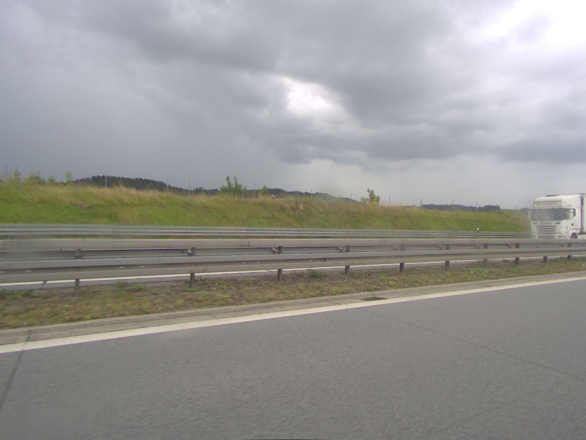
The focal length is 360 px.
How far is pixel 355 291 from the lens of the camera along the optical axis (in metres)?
7.78

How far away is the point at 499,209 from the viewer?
151ft

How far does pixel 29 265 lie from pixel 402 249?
8264mm

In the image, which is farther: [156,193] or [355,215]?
[355,215]

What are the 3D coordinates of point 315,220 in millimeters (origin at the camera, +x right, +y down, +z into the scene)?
(1815, 8, 29211)

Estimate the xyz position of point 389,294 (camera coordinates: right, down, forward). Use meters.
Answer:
(2.02, 1.50, 7.54)

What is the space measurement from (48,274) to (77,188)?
19827 millimetres

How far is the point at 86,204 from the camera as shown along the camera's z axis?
2193 centimetres

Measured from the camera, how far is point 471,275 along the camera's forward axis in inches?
401

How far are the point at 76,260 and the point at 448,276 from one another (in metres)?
8.81

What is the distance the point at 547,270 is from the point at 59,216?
76.5 feet

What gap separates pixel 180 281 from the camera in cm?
715

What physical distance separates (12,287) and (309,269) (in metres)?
5.86

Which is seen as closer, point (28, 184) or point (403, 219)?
point (28, 184)

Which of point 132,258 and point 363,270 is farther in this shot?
point 363,270

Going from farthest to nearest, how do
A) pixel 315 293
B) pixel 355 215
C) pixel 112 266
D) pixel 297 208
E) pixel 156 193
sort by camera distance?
pixel 355 215
pixel 297 208
pixel 156 193
pixel 315 293
pixel 112 266

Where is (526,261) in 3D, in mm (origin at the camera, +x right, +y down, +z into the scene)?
(8532, 1458, 13250)

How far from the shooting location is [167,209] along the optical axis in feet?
79.4

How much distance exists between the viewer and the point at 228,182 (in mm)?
34689

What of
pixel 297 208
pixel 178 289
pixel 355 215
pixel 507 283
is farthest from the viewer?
pixel 355 215

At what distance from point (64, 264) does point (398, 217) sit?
31873 mm

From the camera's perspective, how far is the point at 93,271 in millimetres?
6009

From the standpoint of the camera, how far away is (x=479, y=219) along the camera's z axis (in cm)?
4127
